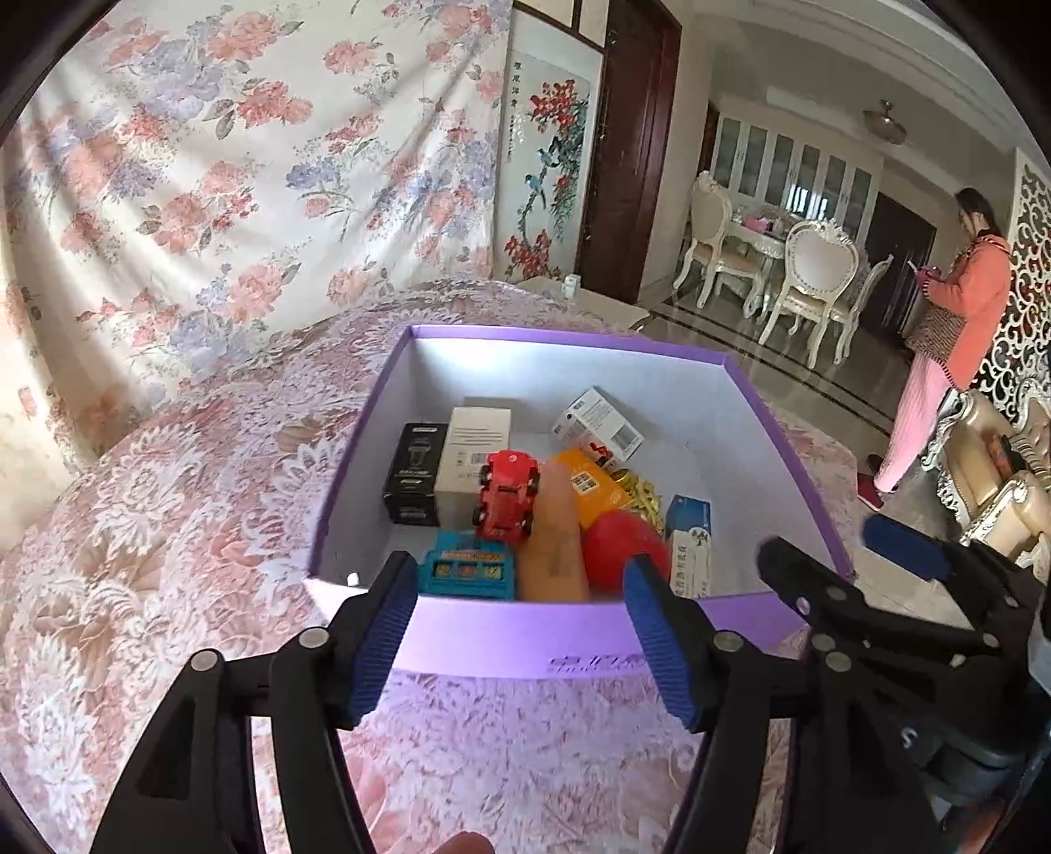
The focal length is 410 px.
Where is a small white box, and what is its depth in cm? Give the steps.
Location: (592, 425)
Opposite edges: (569, 407), (626, 460)
Size in the image = √((626 - 569)² + (460 - 407)²) = 78 px
Actual size ≈ 6.6 cm
Distance from the camera = focal length · actual size / size in the image = 410 · 6.6 / 78 = 34.7 cm
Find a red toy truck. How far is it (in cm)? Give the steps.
Location: (509, 478)
Opposite edges: (500, 540), (513, 451)
Size in the image = √((513 - 500)² + (540 - 451)²) = 90 px
Actual size ≈ 5.5 cm
Distance from the camera = focal length · actual size / size in the image = 410 · 5.5 / 90 = 25.1 cm
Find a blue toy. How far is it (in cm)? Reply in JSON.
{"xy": [465, 564], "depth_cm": 22.9}
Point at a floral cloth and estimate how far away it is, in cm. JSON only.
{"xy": [177, 550], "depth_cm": 26.5}
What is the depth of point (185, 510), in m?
0.30
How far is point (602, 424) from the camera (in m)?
0.34
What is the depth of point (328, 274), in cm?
73.1
